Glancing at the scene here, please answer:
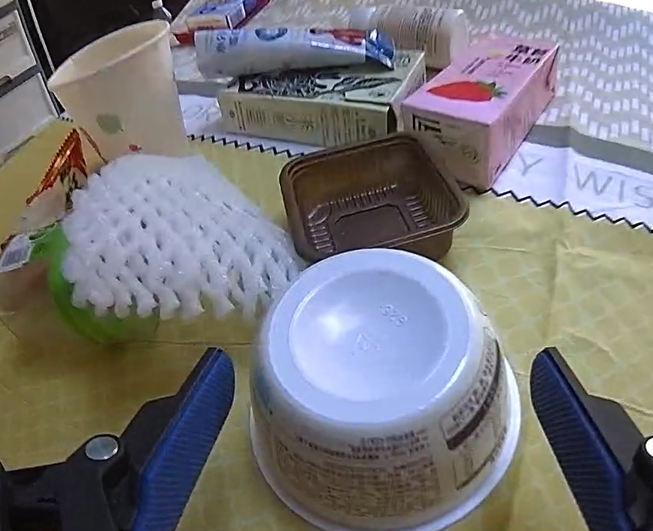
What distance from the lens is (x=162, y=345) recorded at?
187 mm

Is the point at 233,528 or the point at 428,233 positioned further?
the point at 428,233

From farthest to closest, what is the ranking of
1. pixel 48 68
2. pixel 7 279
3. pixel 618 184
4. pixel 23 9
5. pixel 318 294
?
pixel 48 68
pixel 23 9
pixel 618 184
pixel 7 279
pixel 318 294

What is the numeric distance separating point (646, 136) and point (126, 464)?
0.996 feet

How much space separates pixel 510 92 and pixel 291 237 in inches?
5.12

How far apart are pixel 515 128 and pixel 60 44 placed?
158.4 cm

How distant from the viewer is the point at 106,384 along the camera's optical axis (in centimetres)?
17.7

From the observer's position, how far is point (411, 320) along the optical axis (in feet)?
0.368

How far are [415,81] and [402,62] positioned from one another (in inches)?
0.58

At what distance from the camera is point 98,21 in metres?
1.301

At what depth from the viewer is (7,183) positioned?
31.8 cm

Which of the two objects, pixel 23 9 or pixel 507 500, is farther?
pixel 23 9

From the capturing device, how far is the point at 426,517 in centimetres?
12.0

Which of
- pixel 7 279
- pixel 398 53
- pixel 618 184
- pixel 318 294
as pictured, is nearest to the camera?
pixel 318 294

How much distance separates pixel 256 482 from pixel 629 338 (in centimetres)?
14.7

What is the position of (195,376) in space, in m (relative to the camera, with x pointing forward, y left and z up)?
(0.106, 0.032, -0.027)

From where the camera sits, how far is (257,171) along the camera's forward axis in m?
0.259

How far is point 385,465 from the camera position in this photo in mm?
102

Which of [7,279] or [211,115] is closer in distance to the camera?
[7,279]

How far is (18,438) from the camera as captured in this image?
163 mm

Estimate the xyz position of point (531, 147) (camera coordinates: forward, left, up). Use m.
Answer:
(0.235, -0.114, 0.065)

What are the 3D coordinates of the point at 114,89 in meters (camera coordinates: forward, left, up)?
(0.215, 0.115, 0.090)

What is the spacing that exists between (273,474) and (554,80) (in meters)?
0.276
